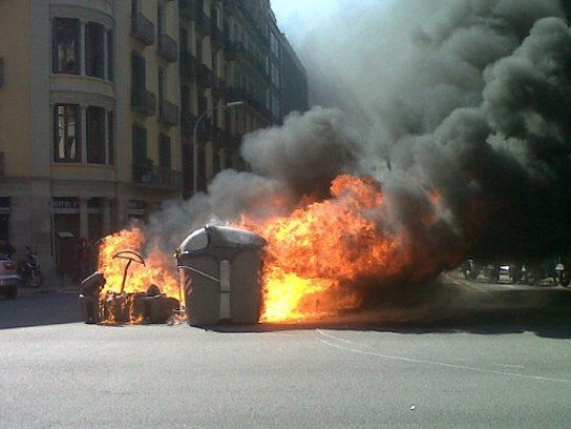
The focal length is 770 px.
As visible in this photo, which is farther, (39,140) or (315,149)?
(39,140)

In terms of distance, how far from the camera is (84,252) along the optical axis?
89.8 ft

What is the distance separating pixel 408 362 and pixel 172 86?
30.9m

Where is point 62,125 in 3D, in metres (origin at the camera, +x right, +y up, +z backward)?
(-8.71, 3.46, -30.47)

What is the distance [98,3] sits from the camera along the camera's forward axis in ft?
102

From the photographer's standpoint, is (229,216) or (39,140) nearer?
(229,216)

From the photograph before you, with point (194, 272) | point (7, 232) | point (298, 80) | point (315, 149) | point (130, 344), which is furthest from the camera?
point (298, 80)

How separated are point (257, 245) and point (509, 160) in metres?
5.41

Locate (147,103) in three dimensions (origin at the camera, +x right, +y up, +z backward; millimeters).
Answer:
(-6010, 4823, -33890)

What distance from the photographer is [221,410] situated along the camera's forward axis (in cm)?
686

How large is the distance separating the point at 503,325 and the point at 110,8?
23739 mm

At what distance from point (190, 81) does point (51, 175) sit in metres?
12.7

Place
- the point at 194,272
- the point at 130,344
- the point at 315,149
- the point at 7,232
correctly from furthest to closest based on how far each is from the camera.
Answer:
the point at 7,232, the point at 315,149, the point at 194,272, the point at 130,344

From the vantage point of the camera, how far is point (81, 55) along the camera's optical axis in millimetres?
30449

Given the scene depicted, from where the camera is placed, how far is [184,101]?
40.2m

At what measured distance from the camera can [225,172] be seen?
20.1 meters

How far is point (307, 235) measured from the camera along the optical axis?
1451 cm

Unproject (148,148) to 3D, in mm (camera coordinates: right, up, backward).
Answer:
(-6213, 2976, -35281)

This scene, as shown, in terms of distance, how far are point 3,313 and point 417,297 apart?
897 cm

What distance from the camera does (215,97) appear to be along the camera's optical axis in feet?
149

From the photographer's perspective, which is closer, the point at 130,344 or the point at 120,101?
the point at 130,344

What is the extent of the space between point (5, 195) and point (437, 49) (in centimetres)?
1754

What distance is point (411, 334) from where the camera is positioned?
40.2 ft
